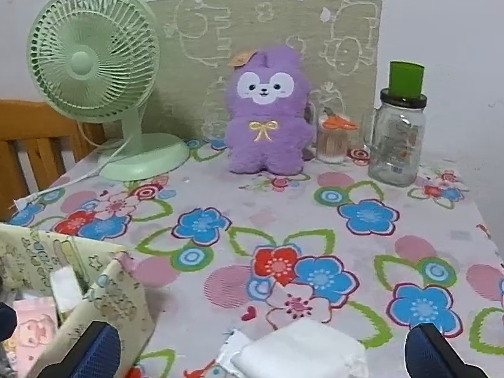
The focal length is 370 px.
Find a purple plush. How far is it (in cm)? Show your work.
Position in the image: (268, 113)
Opposite edges: (227, 109), (305, 111)
Size in the image = √((305 - 227)² + (111 - 109)²) = 78 px
True size ≈ 12.7 cm
Distance from the camera = focal length · true size / size in the image = 370 · 12.7 / 78 = 60.2 cm
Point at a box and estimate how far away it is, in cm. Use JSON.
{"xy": [109, 311], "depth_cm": 25.1}
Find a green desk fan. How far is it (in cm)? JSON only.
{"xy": [94, 65], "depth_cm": 43.6}
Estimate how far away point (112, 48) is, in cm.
43.3
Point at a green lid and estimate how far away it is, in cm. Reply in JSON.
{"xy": [405, 80], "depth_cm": 47.1}
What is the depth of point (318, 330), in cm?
29.0
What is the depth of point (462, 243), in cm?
42.9
